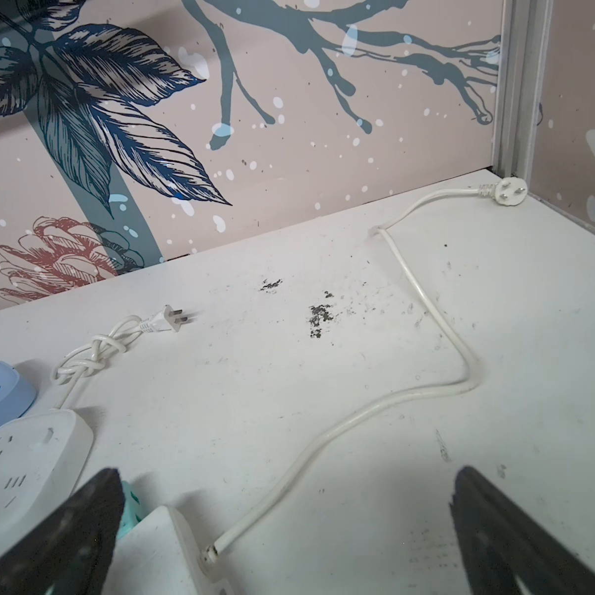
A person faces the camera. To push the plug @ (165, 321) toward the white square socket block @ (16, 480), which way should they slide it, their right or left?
right
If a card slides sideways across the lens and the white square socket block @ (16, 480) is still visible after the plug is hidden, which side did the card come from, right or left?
right
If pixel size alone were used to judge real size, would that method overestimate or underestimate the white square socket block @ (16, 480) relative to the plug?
overestimate
